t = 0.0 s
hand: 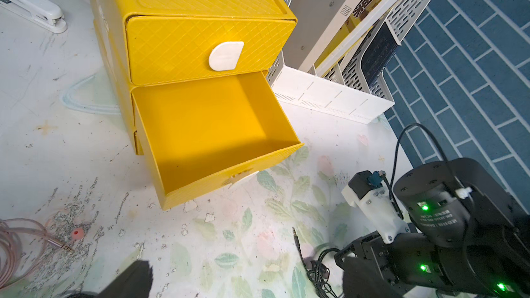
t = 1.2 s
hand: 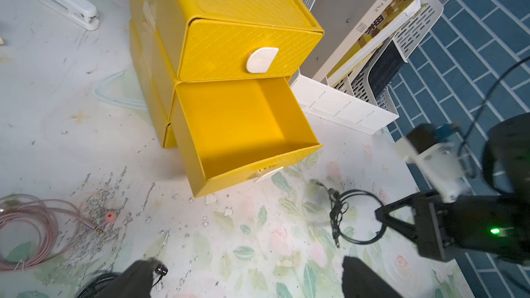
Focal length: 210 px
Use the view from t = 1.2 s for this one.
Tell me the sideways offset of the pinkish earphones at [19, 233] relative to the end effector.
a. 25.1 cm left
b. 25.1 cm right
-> a. 25.1 cm left
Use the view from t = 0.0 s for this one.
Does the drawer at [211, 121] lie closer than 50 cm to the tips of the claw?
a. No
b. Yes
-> b. Yes
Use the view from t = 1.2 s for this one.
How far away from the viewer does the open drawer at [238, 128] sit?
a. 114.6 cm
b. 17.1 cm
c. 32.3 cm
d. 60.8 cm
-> c. 32.3 cm
